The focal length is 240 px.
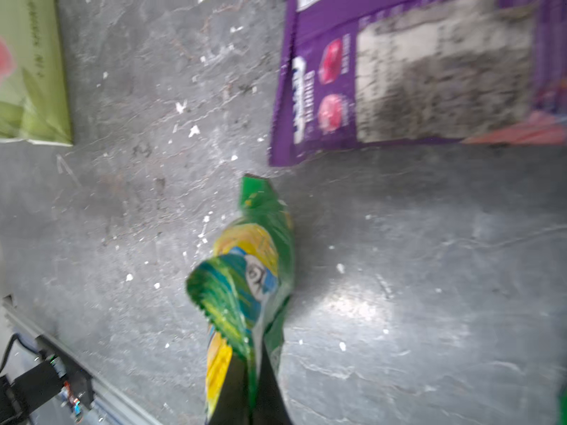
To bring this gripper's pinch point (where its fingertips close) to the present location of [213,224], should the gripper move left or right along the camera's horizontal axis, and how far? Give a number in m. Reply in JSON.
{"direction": "left", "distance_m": 0.053}

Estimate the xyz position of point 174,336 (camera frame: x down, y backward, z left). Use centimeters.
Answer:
(13.4, -26.2, 12.8)

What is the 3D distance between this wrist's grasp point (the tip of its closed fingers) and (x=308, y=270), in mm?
92

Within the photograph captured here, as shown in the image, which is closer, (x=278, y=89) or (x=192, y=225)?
(x=278, y=89)

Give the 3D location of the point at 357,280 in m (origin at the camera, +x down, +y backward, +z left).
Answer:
(0.043, -0.169, -0.049)

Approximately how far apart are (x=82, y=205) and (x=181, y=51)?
245 mm

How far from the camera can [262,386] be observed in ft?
0.222

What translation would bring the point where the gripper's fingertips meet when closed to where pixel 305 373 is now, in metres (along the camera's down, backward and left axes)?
(0.073, -0.105, -0.028)

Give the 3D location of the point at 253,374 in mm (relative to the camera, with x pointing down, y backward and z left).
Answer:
(46, -71, 9)

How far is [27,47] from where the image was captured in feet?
0.684

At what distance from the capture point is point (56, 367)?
0.406m

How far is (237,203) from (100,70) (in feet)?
0.688

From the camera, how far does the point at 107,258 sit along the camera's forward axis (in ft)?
0.949

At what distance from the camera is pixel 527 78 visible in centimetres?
9.9

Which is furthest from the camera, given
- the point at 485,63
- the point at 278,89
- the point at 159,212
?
the point at 159,212

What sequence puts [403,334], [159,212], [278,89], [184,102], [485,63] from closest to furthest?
[485,63], [278,89], [403,334], [184,102], [159,212]

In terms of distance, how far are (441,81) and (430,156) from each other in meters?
0.043

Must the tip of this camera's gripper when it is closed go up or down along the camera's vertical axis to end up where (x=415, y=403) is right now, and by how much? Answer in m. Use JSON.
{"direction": "down", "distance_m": 0.067}

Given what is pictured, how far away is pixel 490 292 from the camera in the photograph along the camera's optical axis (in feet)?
0.469

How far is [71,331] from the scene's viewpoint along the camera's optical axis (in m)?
0.381

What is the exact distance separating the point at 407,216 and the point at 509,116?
6.1 cm

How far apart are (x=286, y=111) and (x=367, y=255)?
0.100 meters

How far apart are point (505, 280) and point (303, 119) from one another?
133 millimetres

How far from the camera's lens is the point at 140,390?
315 mm

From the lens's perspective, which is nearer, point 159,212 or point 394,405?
point 394,405

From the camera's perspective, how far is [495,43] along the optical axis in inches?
3.91

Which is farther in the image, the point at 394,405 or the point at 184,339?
the point at 184,339
